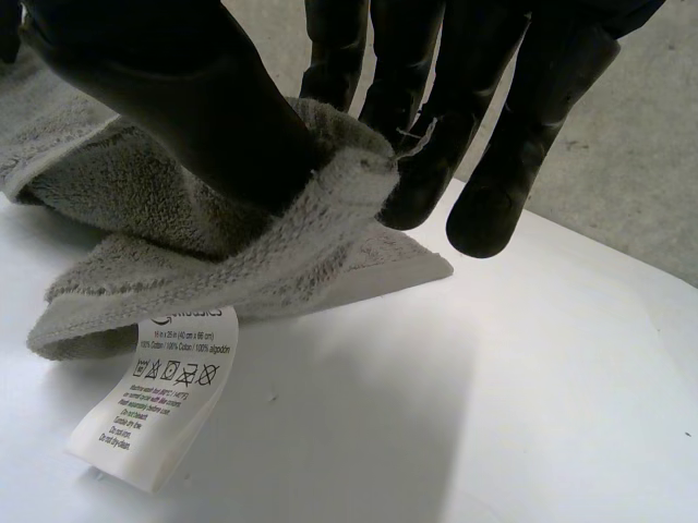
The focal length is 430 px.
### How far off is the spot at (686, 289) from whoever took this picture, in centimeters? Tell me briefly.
Measured from the camera, the spot at (686, 289) is 54.8 cm away.

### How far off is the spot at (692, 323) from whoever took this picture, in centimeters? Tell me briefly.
Measured from the camera, the spot at (692, 323) is 43.3 cm away.

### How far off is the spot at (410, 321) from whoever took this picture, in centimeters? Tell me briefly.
Measured from the camera, the spot at (410, 321) is 24.6 cm away.

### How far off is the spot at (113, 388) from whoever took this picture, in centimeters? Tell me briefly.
Measured from the camera, the spot at (113, 388) is 15.1 cm away.

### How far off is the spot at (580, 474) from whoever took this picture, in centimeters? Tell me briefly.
Measured from the camera, the spot at (580, 474) is 18.9 cm away.

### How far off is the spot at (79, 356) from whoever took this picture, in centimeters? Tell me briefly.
Measured from the camera, the spot at (79, 356) is 15.4 cm away.

